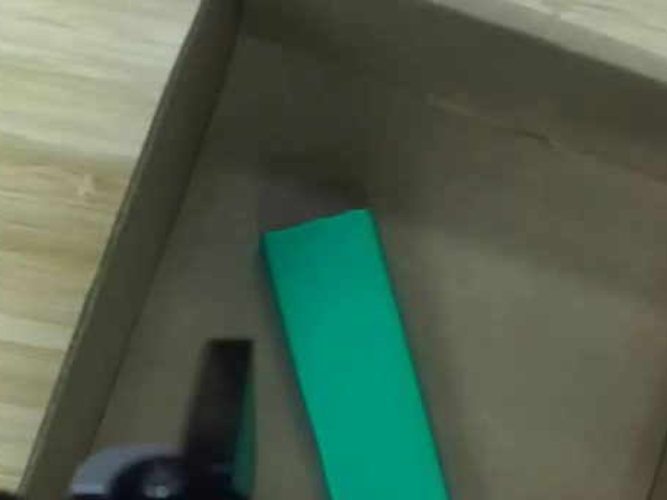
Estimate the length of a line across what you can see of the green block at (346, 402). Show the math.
Actual span ≈ 2.8 cm
Edge pixels: (307, 414), (419, 383)
Apparent span = √((419 − 307)² + (414 − 383)²) = 116 px
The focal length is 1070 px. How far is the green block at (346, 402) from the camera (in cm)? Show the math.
Distance from the camera = focal length × actual span ÷ apparent span = 1070 × 2.8 ÷ 116 = 25.8 cm
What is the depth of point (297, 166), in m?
0.277
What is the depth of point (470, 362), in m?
0.278
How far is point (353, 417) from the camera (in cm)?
25.8
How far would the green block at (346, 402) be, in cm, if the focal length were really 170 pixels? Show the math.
Distance from the camera = focal length × actual span ÷ apparent span = 170 × 2.8 ÷ 116 = 4.1 cm
